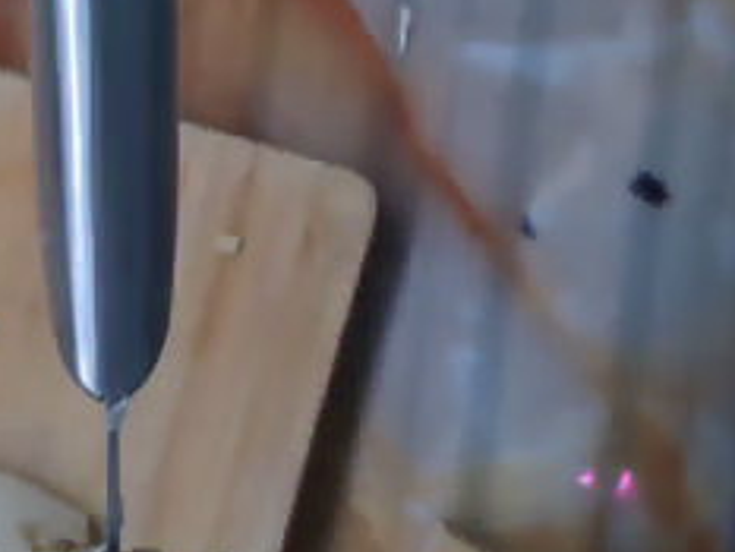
How far into the scene is the spot at column 260, row 52, counting from the camera? Answer in a sentence.
Answer: From the viewpoint of this photo, the spot at column 260, row 52 is 16.8 in away.
how far between the spot at column 257, row 102 and the spot at column 260, row 52
Answer in a sentence.
Answer: The real-world distance between the spot at column 257, row 102 and the spot at column 260, row 52 is approximately 0.6 in.
Along the viewing direction, how far away is the spot at column 194, row 414? Answer in a sentence.
Answer: The camera is separated from the spot at column 194, row 414 by 16.2 in.
So how far away from us is the spot at column 664, row 206 in this picture? Answer in a sentence.
Answer: Seen from the camera, the spot at column 664, row 206 lies at a depth of 17.4 in.
camera to the spot at column 556, row 291 distance pls
Answer in a sentence.
Answer: The distance from the camera to the spot at column 556, row 291 is 17.3 in.
distance from camera to the spot at column 528, row 414? Answer in a sentence.
Answer: The spot at column 528, row 414 has a depth from the camera of 17.3 in.
